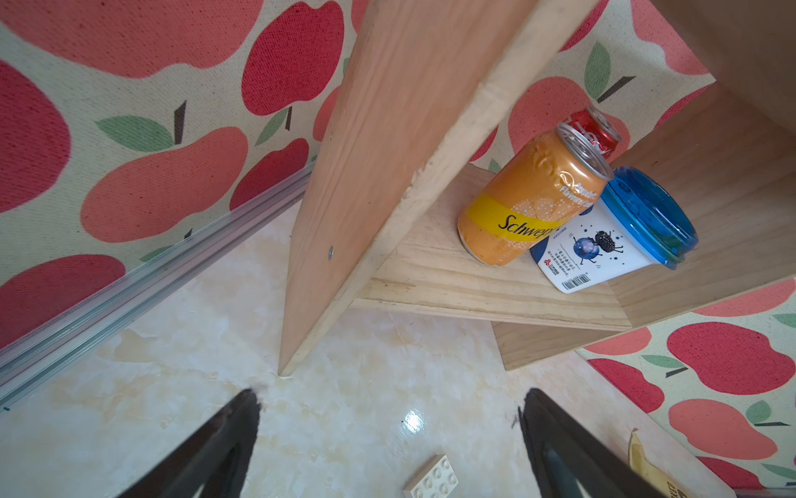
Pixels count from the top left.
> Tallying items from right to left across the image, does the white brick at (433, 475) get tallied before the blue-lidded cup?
no
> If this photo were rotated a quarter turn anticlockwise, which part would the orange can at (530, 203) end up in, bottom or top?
top
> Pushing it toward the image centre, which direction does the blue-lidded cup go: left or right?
left
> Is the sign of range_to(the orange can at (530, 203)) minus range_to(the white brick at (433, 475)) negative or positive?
negative
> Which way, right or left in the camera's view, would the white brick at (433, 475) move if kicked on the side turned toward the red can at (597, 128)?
left
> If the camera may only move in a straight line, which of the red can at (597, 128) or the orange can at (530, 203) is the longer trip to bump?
the red can
